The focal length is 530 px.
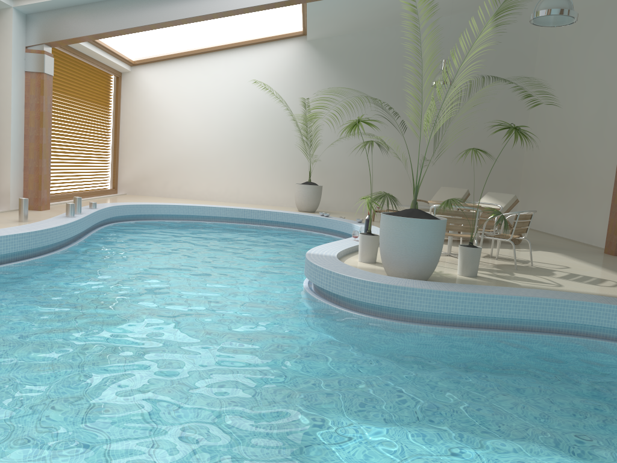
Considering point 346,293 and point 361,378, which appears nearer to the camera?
point 361,378

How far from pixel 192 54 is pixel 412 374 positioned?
37.8 ft

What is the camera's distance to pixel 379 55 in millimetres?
13228

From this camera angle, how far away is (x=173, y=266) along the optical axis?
6389 mm

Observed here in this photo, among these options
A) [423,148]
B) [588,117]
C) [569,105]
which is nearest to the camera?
[588,117]

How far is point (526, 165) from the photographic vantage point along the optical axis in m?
13.3

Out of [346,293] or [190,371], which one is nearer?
[190,371]

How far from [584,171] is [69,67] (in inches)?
418

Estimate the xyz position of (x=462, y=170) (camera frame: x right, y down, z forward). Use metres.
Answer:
(3.91, -1.54, 13.57)

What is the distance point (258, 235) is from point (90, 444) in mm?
7456

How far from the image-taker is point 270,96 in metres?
13.3

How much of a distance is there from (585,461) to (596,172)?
8.83 m

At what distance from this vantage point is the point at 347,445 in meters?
2.55

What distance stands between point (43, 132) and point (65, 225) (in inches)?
99.7

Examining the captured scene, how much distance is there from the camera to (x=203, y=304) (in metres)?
4.84

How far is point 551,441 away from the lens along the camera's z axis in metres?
2.75

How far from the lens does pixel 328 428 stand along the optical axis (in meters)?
2.70

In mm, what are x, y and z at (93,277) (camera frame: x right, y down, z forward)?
(-2225, 476, 5518)

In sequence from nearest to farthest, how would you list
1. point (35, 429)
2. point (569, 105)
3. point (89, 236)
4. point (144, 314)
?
point (35, 429) < point (144, 314) < point (89, 236) < point (569, 105)

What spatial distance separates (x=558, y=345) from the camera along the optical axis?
14.5ft

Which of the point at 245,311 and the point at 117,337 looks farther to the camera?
the point at 245,311

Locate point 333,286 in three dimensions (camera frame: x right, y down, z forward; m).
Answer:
(0.24, 0.52, 5.11)

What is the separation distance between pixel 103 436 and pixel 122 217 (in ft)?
27.0
